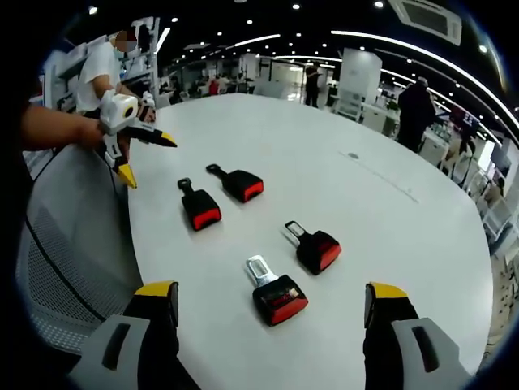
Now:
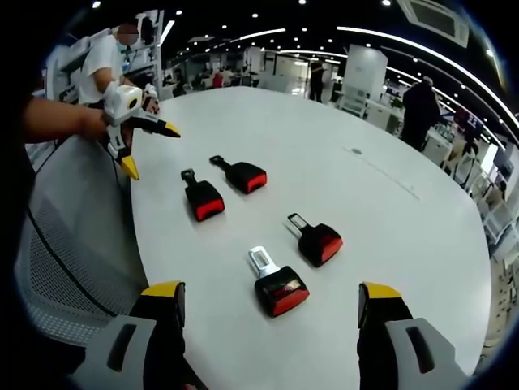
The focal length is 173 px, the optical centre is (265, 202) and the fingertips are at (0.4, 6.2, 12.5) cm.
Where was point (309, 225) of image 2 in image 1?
[307, 232]
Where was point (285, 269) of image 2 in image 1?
[283, 278]
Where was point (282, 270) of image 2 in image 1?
[280, 278]
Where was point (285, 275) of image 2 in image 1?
[283, 283]
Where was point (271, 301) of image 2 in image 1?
[269, 310]
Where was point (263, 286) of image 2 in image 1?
[261, 295]
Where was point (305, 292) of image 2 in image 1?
[304, 300]
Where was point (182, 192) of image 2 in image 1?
[179, 201]
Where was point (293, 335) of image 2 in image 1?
[292, 343]
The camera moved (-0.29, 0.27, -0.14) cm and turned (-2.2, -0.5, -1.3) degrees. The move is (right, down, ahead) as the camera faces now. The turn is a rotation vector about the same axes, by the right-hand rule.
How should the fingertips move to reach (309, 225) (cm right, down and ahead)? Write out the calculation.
Match in image 1: (307, 232)
Lens distortion: small
Corrected for the turn = (307, 232) rotated by (2.2, 0.5, 1.3) degrees = (308, 226)
Parallax in x = 308 - 309 = -1 px, too small to triangulate
Depth ~ 25.8 cm
Right of the camera ~ 6.8 cm
Down from the camera ~ 3.6 cm
Offset = (right, down, depth) - fingertips = (6.8, 3.6, 25.8) - (0.4, 6.2, 12.5) = (6.4, -2.6, 13.3) cm
If I closed now, would that point be between the fingertips? no
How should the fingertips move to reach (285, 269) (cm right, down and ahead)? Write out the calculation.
Match in image 1: (283, 278)
Lens distortion: small
Corrected for the turn = (283, 278) rotated by (2.2, 0.5, 1.3) degrees = (283, 271)
Parallax in x = 283 - 285 = -2 px, too small to triangulate
Depth ~ 19.1 cm
Right of the camera ~ 2.4 cm
Down from the camera ~ 7.9 cm
Offset = (right, down, depth) - fingertips = (2.4, 7.9, 19.1) - (0.4, 6.2, 12.5) = (2.0, 1.7, 6.6) cm
If I closed now, would that point be between the fingertips? no
